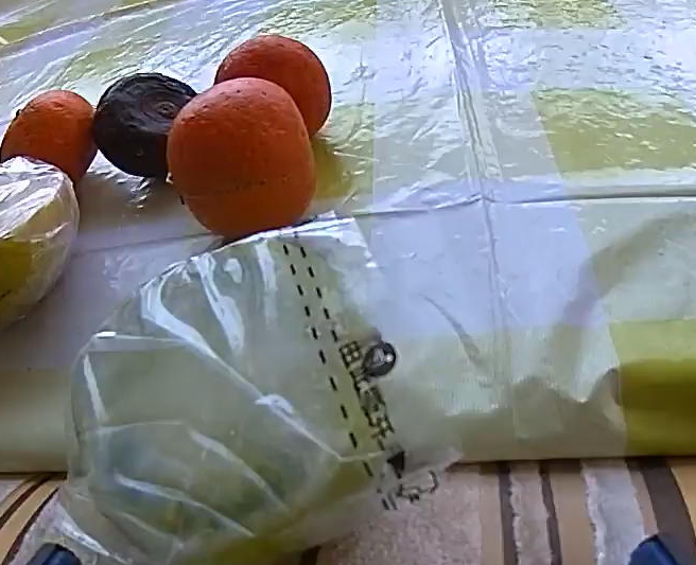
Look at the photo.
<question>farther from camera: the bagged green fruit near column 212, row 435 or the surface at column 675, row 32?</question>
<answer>the surface at column 675, row 32</answer>
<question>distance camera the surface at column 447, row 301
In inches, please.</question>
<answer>6.2 inches</answer>
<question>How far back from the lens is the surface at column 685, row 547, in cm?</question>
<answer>10.7 centimetres</answer>
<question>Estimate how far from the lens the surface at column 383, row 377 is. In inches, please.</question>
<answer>3.9 inches</answer>
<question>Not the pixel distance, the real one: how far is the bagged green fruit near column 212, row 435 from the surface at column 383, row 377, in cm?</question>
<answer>2.9 centimetres</answer>
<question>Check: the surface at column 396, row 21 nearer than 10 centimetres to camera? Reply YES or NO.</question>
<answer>NO</answer>
